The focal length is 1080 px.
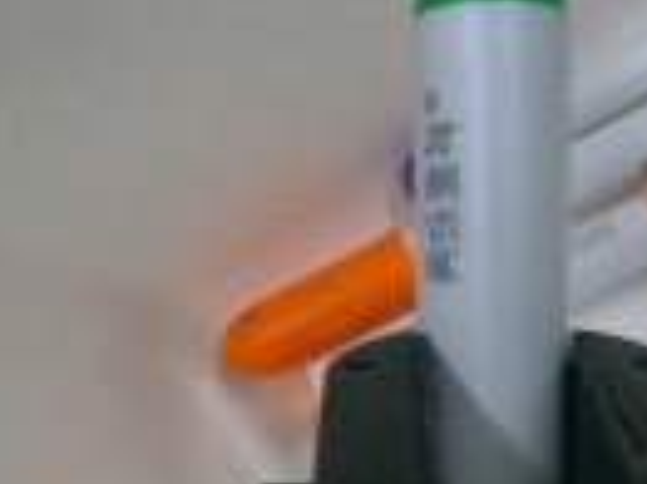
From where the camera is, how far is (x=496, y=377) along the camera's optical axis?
0.09 metres

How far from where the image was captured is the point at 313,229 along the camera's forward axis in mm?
237

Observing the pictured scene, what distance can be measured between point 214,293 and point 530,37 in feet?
0.49

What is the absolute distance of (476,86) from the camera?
0.308 ft

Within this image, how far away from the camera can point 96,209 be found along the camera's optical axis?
20.0cm

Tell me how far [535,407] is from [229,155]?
0.13m

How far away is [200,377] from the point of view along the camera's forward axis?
0.24 m

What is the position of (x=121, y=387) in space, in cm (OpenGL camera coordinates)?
(-4.1, -3.0, -22.3)

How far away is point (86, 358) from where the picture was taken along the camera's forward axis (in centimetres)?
21.2

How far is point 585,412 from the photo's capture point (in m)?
0.09

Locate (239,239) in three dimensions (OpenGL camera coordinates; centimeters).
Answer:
(-1.7, 0.0, -23.0)

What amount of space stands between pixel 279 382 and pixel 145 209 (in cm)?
5.2

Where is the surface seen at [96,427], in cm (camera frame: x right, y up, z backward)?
(-4.3, -3.6, -20.8)

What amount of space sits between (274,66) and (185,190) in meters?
0.03

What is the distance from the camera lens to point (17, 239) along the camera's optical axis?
0.19 meters

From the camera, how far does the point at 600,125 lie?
23.4 centimetres
